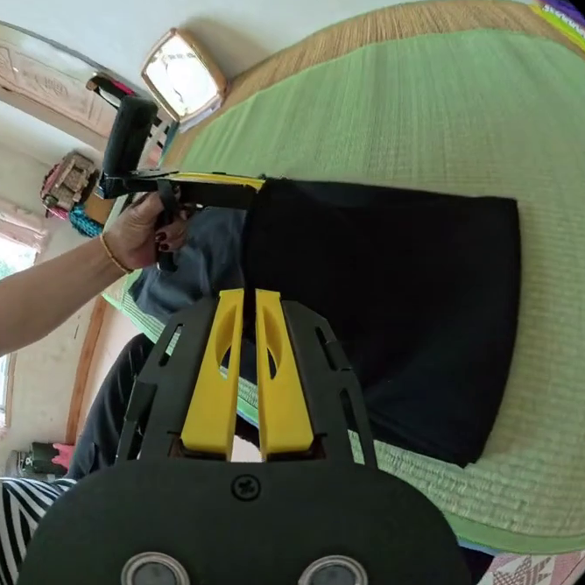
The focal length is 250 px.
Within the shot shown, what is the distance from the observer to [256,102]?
57.7 centimetres

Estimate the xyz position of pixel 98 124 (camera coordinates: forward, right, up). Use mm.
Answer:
(1214, -1384, 1304)

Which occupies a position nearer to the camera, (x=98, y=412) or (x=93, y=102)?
(x=98, y=412)

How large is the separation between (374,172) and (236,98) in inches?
27.47

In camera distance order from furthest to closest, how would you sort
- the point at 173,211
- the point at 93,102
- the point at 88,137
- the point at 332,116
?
1. the point at 88,137
2. the point at 93,102
3. the point at 332,116
4. the point at 173,211

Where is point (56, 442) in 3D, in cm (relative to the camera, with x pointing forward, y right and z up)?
(186.4, -302.7, -203.3)

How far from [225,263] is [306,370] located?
0.33 meters

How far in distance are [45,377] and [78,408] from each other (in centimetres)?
58.3

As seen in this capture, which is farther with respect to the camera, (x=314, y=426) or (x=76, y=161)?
(x=76, y=161)

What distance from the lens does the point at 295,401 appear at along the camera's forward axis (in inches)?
2.79

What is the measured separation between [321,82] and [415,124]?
0.29 m

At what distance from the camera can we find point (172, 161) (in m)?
0.83

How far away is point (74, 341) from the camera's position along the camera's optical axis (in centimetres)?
218.6

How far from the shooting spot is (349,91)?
1.224ft

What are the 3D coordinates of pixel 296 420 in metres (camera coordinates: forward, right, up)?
(0.066, 0.002, -0.037)

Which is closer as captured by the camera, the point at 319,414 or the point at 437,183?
the point at 319,414

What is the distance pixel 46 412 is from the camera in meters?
1.82

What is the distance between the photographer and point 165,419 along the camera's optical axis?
0.06m

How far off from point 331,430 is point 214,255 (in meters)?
0.38

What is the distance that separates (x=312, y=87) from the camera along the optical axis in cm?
44.8

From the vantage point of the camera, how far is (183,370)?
2.83 inches

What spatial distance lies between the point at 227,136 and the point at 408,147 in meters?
0.53

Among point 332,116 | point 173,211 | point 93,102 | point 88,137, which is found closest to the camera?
point 173,211
